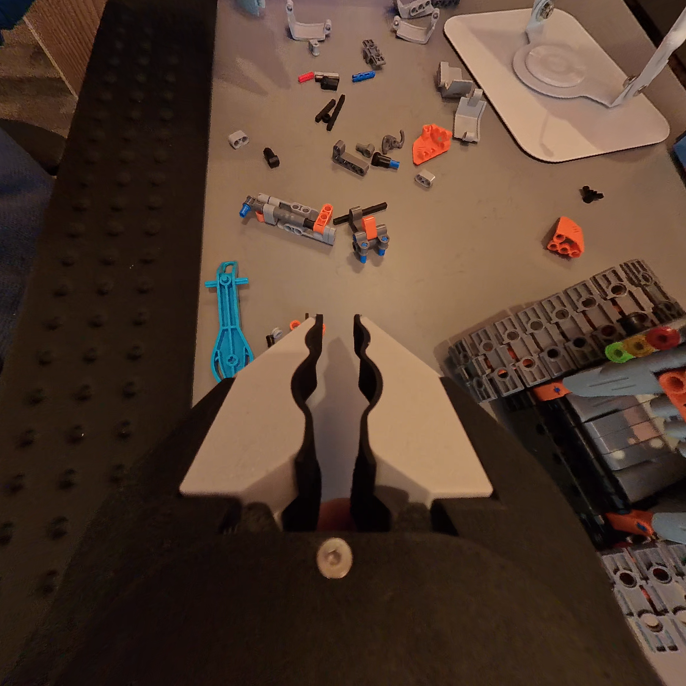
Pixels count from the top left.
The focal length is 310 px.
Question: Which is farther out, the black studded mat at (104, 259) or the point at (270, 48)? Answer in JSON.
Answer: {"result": "point at (270, 48)"}

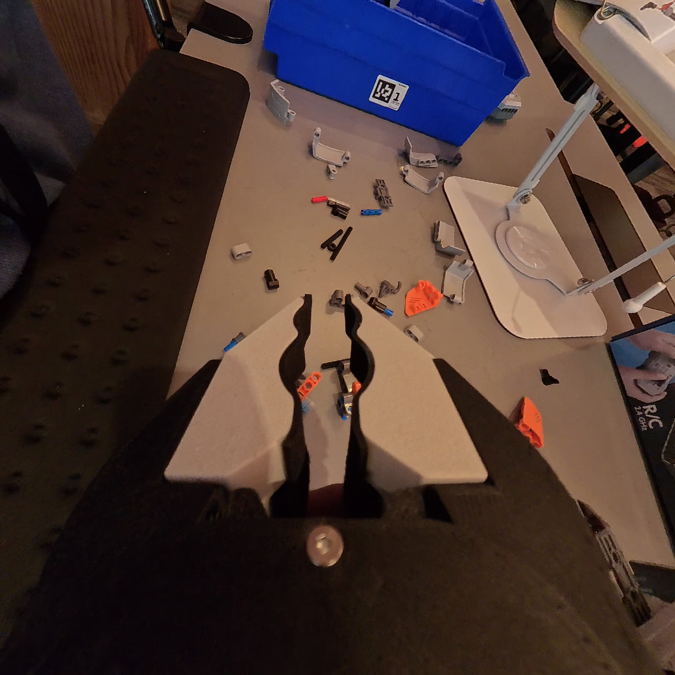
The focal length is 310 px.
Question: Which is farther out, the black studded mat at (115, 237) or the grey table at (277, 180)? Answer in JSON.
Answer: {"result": "grey table"}

